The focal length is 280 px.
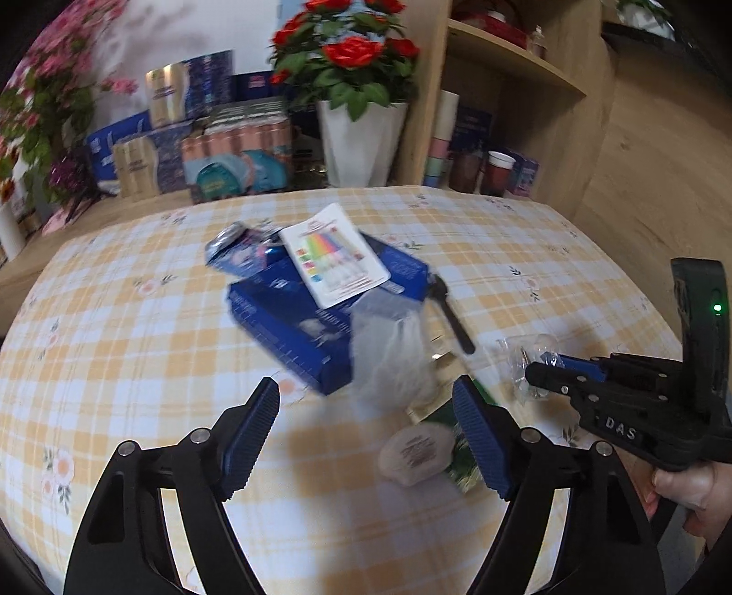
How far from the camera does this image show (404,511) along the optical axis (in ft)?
0.467

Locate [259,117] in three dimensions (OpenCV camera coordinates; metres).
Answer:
(-0.218, -0.389, 0.464)

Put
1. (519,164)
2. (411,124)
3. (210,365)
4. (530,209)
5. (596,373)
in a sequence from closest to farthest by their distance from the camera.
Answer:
(596,373)
(210,365)
(411,124)
(530,209)
(519,164)

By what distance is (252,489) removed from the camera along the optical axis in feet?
0.465

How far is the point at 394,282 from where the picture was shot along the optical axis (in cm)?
25.5

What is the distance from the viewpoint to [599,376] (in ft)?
0.479

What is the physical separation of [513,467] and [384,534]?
12.2 centimetres

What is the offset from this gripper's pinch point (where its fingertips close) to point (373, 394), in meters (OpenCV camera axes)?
(0.006, 0.023, 0.046)

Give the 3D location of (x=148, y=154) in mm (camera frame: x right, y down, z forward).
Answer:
(-499, -349, 438)

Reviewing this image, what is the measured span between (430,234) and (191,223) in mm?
360

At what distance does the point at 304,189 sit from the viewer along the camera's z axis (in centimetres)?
52.3

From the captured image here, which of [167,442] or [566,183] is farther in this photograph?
[566,183]

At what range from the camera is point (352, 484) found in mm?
154

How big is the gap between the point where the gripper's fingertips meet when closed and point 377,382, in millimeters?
48

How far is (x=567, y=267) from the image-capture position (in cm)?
37.6

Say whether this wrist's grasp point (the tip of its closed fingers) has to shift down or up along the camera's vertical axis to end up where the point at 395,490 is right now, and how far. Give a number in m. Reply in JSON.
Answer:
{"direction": "down", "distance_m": 0.085}

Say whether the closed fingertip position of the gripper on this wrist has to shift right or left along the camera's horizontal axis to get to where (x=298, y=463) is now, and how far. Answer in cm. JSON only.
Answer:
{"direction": "left", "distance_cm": 4.3}

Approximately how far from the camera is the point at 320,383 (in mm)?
186

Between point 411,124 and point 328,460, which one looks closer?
point 328,460

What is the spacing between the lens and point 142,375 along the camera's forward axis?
7.27 inches

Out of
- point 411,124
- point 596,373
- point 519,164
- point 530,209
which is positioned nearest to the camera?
point 596,373

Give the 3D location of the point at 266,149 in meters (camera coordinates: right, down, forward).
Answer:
(-0.163, -0.261, 0.403)

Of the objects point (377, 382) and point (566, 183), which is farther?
point (566, 183)

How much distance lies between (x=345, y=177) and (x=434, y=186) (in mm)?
195

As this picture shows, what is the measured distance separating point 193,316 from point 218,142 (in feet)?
1.059

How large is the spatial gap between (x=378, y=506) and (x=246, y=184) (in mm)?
495

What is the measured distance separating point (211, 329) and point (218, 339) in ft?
0.049
